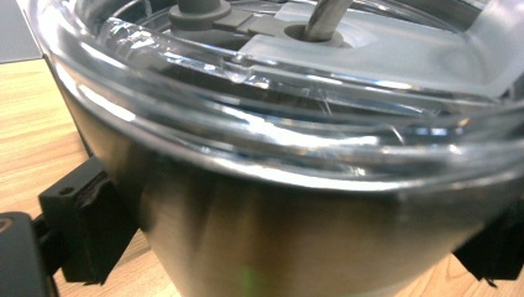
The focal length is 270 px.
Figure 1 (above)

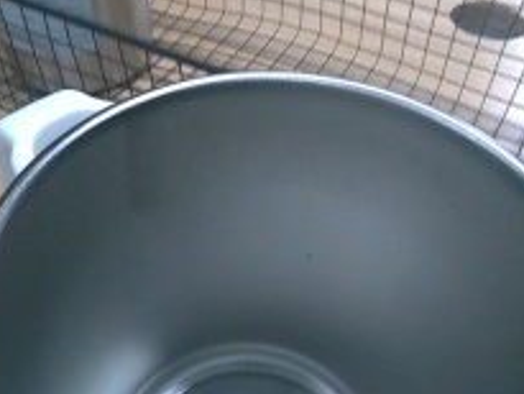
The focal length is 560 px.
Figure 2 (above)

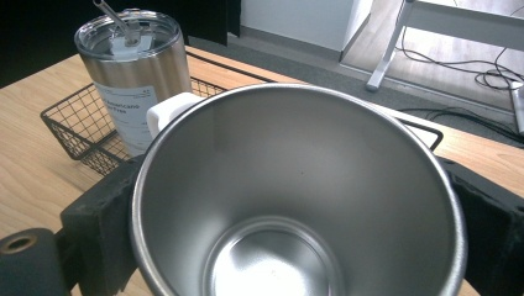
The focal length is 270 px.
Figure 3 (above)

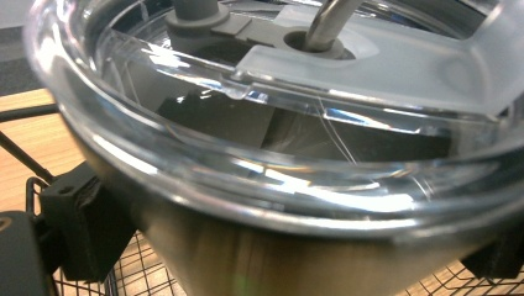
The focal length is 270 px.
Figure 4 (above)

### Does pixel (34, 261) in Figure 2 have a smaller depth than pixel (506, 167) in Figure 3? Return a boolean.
True

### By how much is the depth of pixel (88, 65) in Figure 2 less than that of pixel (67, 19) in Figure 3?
0.655 meters

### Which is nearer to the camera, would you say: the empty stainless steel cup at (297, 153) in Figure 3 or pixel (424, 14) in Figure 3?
The empty stainless steel cup at (297, 153) in Figure 3

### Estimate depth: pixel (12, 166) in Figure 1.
0.237 meters

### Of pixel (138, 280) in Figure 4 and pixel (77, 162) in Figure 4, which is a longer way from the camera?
Pixel (77, 162) in Figure 4

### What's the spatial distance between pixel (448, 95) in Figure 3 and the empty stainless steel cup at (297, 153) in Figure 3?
1.842 meters

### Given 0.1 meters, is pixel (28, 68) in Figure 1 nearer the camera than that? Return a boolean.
False

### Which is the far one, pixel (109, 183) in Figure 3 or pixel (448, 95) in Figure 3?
Pixel (448, 95) in Figure 3

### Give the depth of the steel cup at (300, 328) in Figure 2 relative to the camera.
0.114 meters

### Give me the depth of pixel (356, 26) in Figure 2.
0.374 meters

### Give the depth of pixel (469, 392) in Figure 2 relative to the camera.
0.090 meters

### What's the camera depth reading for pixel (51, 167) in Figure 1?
0.241 meters

